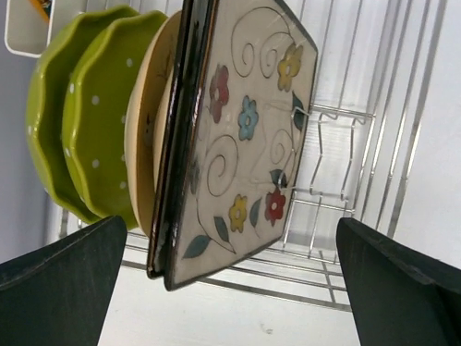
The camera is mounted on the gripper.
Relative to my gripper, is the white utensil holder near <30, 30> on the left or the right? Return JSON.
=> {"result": "left"}
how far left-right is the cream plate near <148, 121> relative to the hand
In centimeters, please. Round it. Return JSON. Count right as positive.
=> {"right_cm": -6}
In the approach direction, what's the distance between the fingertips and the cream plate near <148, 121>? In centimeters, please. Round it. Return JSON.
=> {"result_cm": 10}
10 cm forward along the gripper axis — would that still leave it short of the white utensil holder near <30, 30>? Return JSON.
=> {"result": true}
